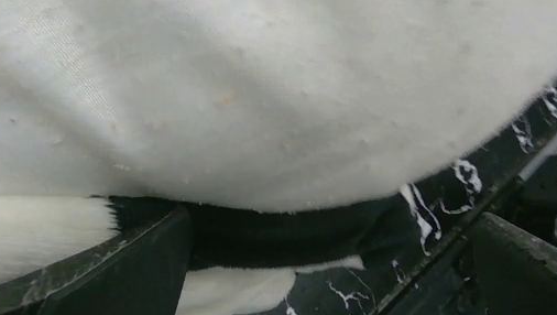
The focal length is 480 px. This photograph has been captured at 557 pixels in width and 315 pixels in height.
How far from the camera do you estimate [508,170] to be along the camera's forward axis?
1.583 feet

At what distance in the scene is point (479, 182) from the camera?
0.463m

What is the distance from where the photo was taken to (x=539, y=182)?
0.497 m

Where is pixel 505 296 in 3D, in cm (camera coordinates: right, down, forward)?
(5.7, 3.5, 11.2)

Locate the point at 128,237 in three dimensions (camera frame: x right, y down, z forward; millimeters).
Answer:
(-35, 19, 119)

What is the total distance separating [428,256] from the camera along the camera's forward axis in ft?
1.412

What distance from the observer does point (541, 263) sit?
0.093 meters

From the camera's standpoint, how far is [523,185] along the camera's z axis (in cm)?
48.7

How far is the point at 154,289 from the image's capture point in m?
0.124

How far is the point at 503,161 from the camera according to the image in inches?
18.88

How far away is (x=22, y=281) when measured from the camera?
94 mm

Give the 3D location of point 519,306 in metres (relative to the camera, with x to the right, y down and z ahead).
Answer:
(0.056, 0.035, 0.104)
